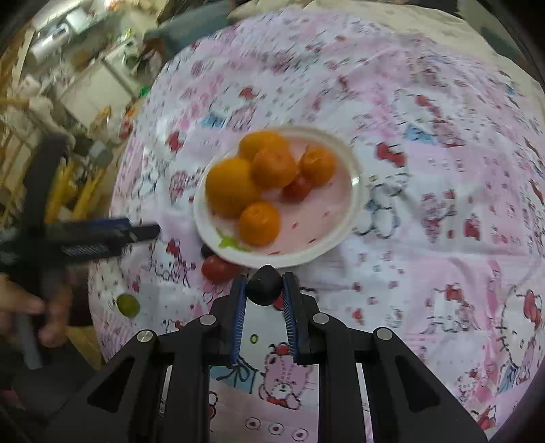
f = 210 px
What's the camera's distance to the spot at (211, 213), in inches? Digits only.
9.5
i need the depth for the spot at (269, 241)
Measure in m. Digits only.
0.209
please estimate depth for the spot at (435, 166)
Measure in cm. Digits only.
18.5
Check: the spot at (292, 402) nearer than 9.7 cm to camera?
Nope.
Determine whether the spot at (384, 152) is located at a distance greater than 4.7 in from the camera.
Yep.
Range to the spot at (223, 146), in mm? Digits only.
288
